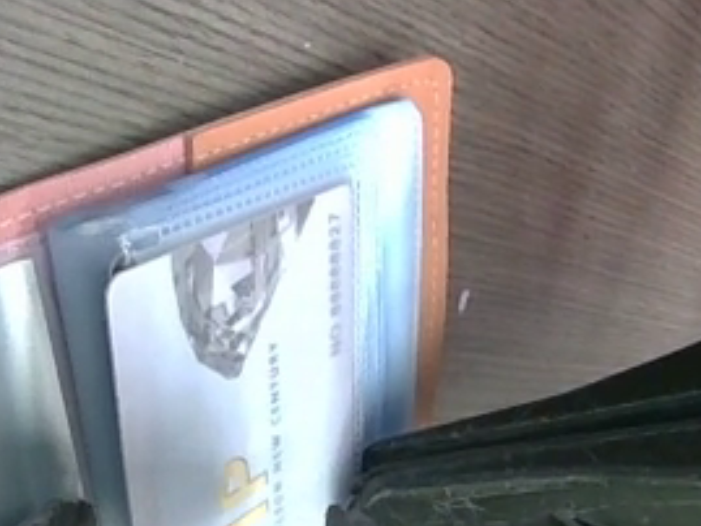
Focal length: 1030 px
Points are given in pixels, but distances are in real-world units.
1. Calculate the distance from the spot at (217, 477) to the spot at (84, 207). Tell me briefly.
About 1.9 inches apart.
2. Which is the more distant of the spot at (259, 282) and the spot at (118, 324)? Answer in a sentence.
The spot at (259, 282), it's more distant.
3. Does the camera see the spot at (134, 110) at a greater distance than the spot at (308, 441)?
No.
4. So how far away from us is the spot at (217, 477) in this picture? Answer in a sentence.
The camera is 6.2 inches from the spot at (217, 477).
